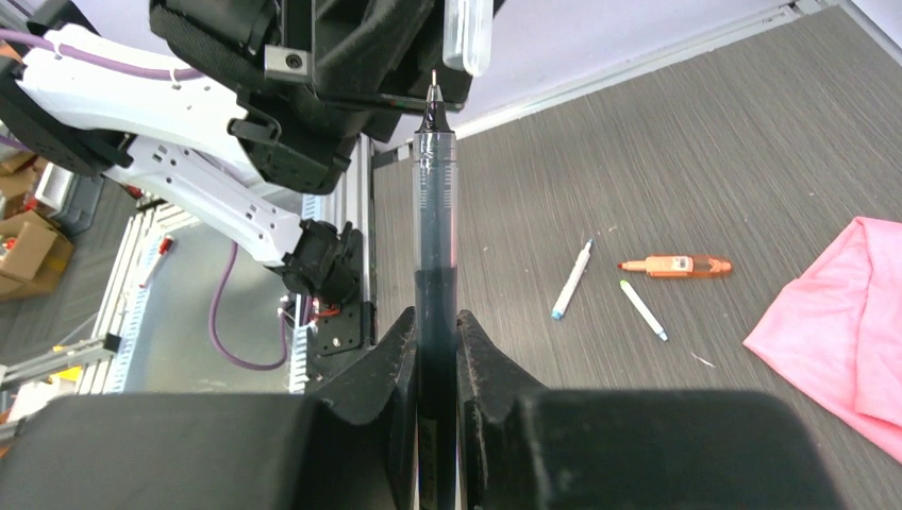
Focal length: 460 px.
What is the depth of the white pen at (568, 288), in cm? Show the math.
True span ≈ 11.1 cm
Endpoints: (554, 319), (592, 241)
Span in pixels = sqrt((592 - 554)^2 + (319 - 241)^2) = 87 px
Depth = focal length * true span / span in pixels = 460 * 11.1 / 87 = 58.7 cm
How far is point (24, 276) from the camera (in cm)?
237.8
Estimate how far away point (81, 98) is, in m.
0.330
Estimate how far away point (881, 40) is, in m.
0.570
